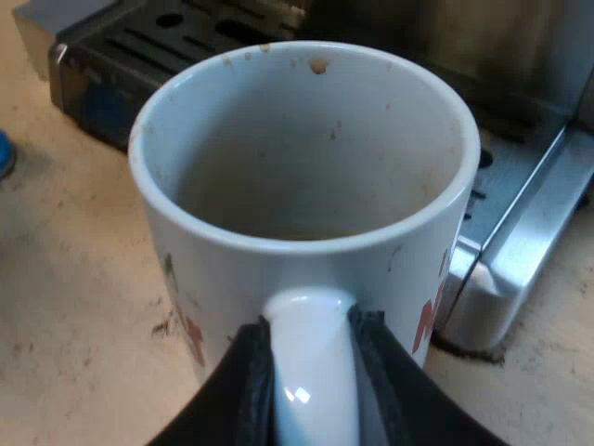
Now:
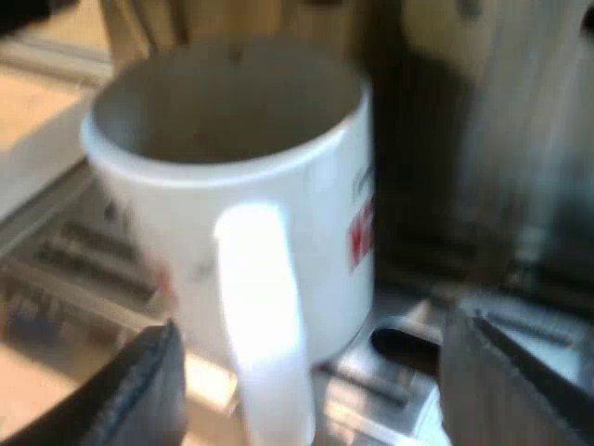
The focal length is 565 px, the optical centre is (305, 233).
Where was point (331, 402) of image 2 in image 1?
hidden
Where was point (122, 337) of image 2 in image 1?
hidden
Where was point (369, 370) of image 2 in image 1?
hidden
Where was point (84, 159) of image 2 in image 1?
out of view
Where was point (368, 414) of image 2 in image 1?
hidden
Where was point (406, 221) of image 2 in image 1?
hidden
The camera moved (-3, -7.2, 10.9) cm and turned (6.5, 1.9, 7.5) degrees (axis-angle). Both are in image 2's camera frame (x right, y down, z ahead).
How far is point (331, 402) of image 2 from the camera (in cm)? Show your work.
In image 1: hidden, so can't triangulate
Depth by eye ≈ 20.1 cm
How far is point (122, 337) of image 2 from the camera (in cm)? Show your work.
In image 1: hidden, so can't triangulate
Depth by eye ≈ 23.0 cm
